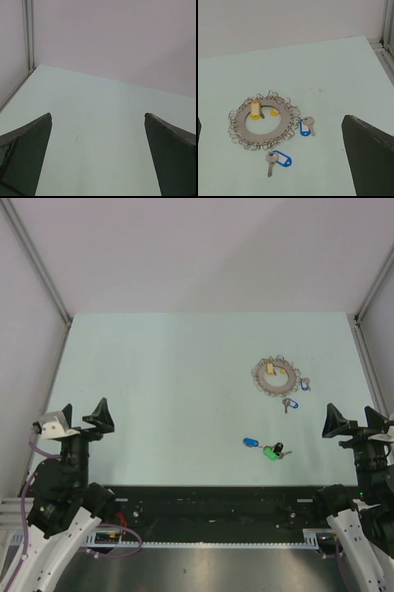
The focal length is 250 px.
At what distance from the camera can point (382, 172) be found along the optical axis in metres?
0.10

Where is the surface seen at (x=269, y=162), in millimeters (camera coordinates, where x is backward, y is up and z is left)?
(-484, -127, 53)

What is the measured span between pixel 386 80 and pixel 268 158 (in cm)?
34.6

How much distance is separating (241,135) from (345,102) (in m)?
0.25

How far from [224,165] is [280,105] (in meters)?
0.19

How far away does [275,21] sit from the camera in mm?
743

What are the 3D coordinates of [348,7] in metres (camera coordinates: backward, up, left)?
(-0.731, 0.266, -0.152)

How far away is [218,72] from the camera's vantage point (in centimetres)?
72.8

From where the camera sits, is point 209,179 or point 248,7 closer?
point 209,179

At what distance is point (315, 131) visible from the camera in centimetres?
53.2

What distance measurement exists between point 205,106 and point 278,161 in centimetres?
26.3

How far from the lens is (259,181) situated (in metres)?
0.46

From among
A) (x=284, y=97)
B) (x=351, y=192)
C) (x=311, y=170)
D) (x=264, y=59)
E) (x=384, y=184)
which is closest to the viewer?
(x=384, y=184)

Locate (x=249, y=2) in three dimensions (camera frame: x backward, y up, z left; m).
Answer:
(-0.696, 0.275, 0.133)

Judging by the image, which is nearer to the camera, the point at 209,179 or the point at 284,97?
the point at 209,179

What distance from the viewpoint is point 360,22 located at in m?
0.77

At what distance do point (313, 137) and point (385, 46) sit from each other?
0.42m

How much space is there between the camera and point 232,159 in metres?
0.50

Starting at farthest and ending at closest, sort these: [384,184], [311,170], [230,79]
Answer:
[230,79]
[311,170]
[384,184]

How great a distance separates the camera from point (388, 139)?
0.352 ft

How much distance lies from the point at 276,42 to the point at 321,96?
28.4cm

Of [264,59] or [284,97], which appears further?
[264,59]

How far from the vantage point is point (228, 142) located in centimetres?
53.0
